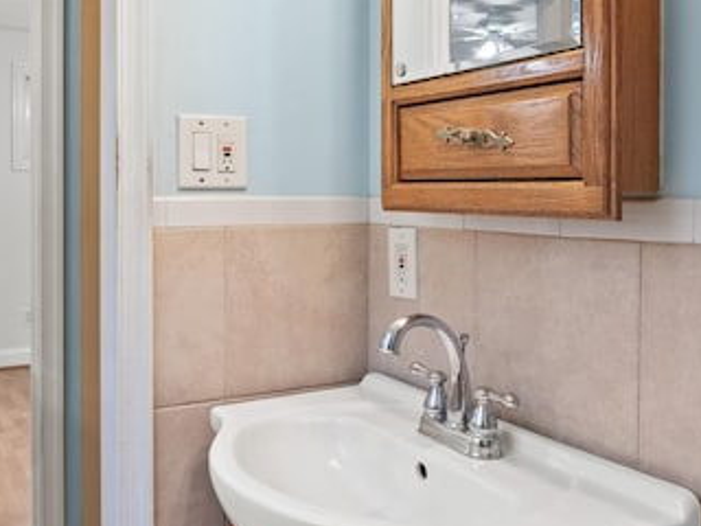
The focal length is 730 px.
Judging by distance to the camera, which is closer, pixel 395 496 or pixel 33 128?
pixel 395 496

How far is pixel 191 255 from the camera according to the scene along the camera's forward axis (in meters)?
1.22

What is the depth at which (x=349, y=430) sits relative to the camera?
120cm

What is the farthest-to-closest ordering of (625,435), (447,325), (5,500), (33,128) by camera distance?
(5,500) → (33,128) → (447,325) → (625,435)

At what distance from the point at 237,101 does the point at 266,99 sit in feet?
0.18

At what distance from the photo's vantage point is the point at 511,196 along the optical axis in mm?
964

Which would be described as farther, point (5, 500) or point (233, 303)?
point (5, 500)

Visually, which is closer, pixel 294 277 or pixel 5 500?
pixel 294 277

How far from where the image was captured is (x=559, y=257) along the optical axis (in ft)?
3.36

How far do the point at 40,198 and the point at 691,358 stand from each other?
159 centimetres

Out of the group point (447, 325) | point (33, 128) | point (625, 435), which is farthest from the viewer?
point (33, 128)

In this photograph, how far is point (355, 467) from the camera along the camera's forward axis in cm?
118

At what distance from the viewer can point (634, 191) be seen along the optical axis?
2.82 ft

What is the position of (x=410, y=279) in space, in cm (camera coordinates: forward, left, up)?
(130, -10, -3)

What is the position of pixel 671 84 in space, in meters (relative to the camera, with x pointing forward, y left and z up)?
(0.88, -0.38, 0.21)

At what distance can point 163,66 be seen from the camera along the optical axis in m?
1.18

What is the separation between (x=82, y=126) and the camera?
6.24 feet

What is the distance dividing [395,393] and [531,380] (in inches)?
11.4

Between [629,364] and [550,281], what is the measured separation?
156 millimetres

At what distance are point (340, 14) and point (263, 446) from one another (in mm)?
784

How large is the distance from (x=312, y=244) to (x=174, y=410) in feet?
1.25

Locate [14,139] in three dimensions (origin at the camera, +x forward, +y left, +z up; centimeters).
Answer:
(473, 226, 83)

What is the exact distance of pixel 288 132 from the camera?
1315 mm
